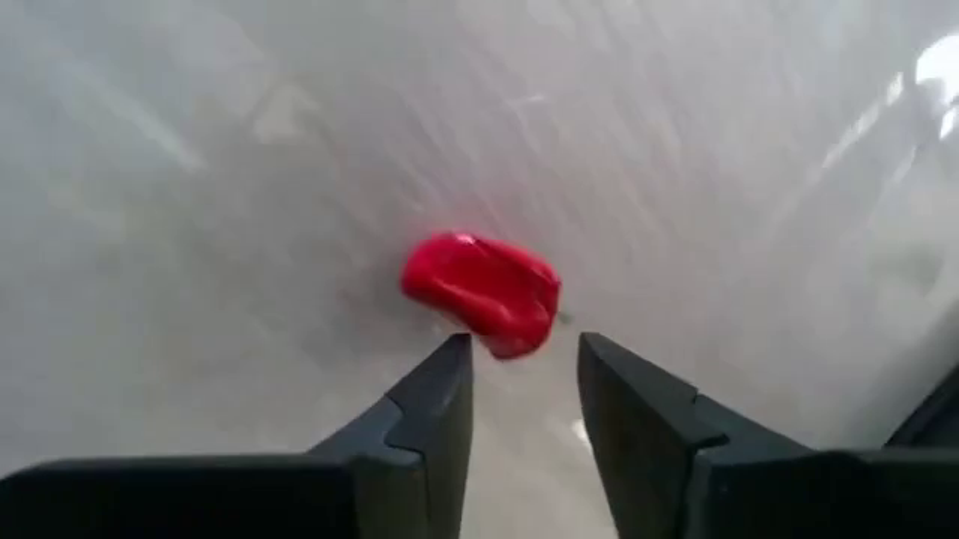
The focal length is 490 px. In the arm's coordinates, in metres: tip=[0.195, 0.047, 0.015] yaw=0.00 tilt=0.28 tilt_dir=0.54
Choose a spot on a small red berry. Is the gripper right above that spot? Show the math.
Small red berry: at (483, 292)
Where the gripper would land: (529, 344)
Error right in the picture ≈ -0.011 m
Error up in the picture ≈ 0.013 m
Picture right, in the arm's axes = (cos(yaw), sin(yaw)) = (cos(0.00), sin(0.00)) = (1.000, 0.000)
Picture up, in the arm's axes = (-sin(yaw), cos(yaw)) = (0.000, 1.000)
Move = error right * picture right + error up * picture up = -0.011 * (1.000, 0.000) + 0.013 * (0.000, 1.000) = (-0.011, 0.013) m
New position = tip + move = (0.195, 0.047) + (-0.011, 0.013) = (0.184, 0.060) m
Distance to move = sqrt((-0.011)^2 + 0.013^2) = 0.017 m
Lined up (within 0.02 m)? 0.017 < 0.02, so yes
